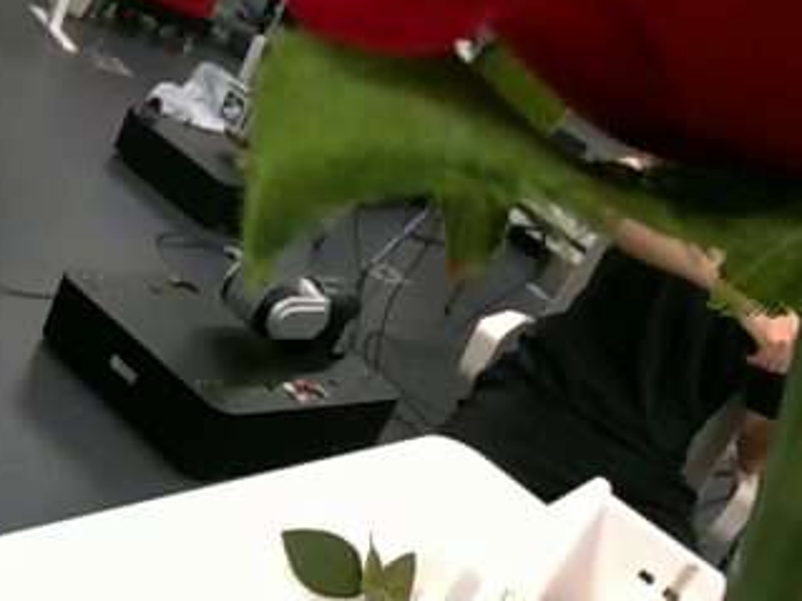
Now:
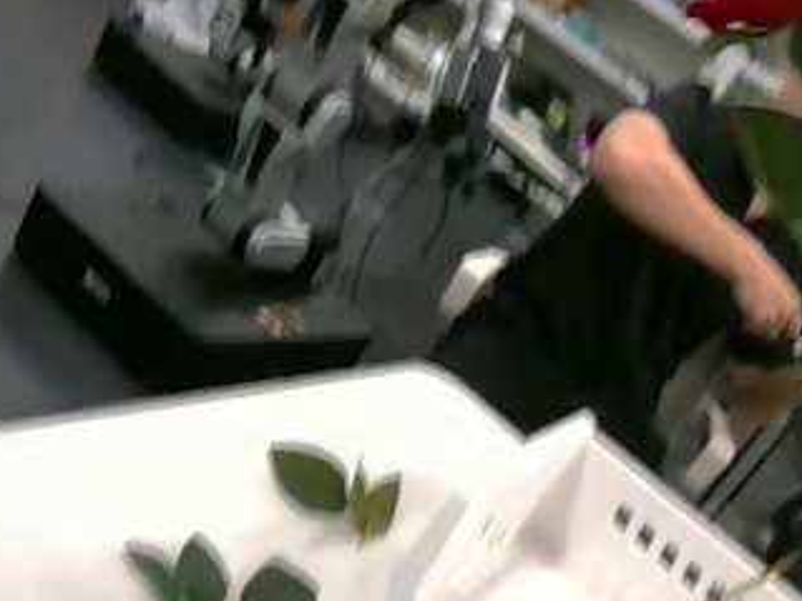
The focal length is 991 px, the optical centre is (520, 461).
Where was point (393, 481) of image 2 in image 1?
[407, 560]
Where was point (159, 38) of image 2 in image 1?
[178, 123]
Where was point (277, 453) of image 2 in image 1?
[289, 540]
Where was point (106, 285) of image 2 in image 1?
[132, 368]
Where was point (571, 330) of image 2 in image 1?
[591, 384]
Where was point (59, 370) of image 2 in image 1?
[89, 454]
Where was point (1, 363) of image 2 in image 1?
[32, 450]
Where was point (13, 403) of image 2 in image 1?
[46, 489]
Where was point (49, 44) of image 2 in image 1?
[72, 136]
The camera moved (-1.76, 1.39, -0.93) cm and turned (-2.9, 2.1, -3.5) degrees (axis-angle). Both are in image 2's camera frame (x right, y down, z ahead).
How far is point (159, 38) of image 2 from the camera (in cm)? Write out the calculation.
In image 1: (178, 123)
Lens distortion: small
With the camera's turn undone = (178, 123) rotated by (2.9, -2.1, 3.5) degrees = (153, 39)
Shift in x = 153 − 159 = -6 px, too small to triangulate
Depth ≈ 365.8 cm
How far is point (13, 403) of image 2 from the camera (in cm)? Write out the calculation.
In image 1: (46, 489)
Lens distortion: small
With the camera's turn undone = (46, 489) rotated by (2.9, -2.1, 3.5) degrees = (1, 408)
Shift in x = 1 − 13 = -12 px
Pixels from centre = 1 − 520 = -519 px
Depth = (focal length × move right − pixels from centre × move ahead) ÷ shift = (991 × (-1.76) − (-519) × (-0.93)) ÷ (-12) = (-1744.16 − 482.67) ÷ (-12) = -2226.83 ÷ (-12) = 185.6 cm
